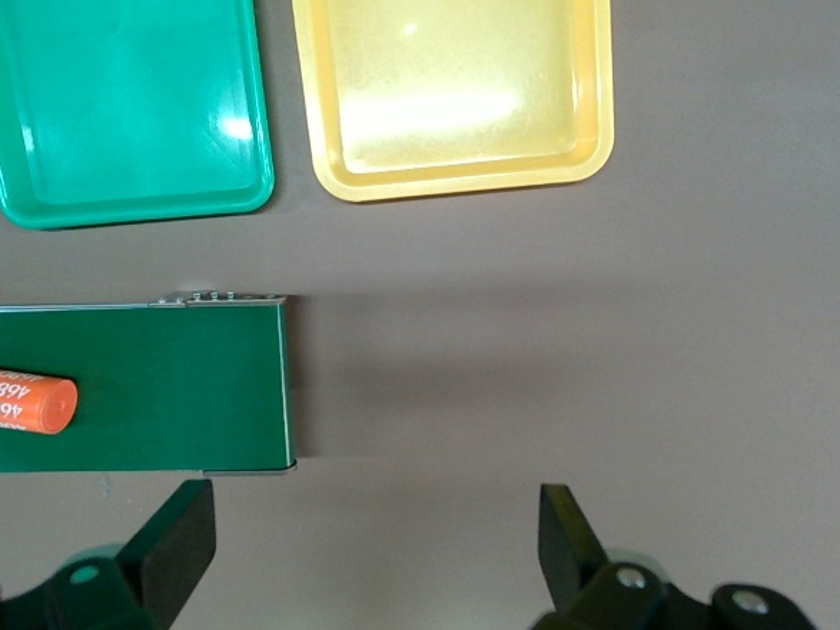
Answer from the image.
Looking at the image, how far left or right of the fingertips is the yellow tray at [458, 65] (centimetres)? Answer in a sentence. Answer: Compared with the fingertips, the yellow tray at [458, 65] sits off to the side by 5.0 cm to the right.
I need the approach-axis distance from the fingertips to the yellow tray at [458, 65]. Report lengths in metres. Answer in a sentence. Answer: To be level with the yellow tray at [458, 65], the gripper must still advance 0.360 m.
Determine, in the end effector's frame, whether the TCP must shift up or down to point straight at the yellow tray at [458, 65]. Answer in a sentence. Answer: For pointing at the yellow tray at [458, 65], the required vertical shift in the tool frame is up.
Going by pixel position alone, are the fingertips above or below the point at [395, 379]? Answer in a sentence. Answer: In the photo, the fingertips are below the point at [395, 379].
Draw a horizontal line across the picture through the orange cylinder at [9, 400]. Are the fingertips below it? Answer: Yes.
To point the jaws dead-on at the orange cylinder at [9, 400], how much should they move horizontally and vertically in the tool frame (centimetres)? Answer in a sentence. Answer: The sideways and vertical offset from the gripper's axis to the orange cylinder at [9, 400] is 32.3 cm to the left and 5.9 cm down.
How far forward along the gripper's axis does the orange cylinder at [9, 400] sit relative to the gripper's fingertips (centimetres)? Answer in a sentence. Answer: Projected onto the approach axis, the distance from the fingertips to the orange cylinder at [9, 400] comes to 28.5 cm.
